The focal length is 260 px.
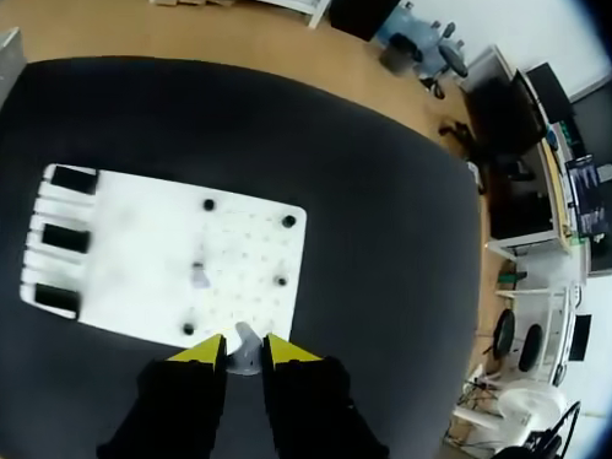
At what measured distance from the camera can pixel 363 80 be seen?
1.46 meters

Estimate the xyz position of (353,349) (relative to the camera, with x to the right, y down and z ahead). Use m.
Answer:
(0.060, 0.136, 0.276)

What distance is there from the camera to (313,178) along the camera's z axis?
0.957ft

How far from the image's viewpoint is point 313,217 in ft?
0.93

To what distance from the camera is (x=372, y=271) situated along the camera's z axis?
0.30 m

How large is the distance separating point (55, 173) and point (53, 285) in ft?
0.38

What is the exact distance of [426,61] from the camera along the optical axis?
5.295 ft

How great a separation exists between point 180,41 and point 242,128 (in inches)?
54.56

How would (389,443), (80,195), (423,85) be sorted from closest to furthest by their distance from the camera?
(80,195) → (389,443) → (423,85)

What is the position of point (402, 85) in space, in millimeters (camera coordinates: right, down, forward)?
(760, -1049, 1612)

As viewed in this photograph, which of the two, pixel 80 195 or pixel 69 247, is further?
pixel 80 195

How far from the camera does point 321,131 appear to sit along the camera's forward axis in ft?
1.01

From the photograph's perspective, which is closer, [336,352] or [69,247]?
[69,247]

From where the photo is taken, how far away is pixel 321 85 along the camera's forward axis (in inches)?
51.80

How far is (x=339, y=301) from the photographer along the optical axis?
0.911ft

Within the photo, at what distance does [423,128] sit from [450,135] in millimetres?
341

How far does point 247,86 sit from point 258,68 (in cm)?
115.3

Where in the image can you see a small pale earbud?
[245, 352]
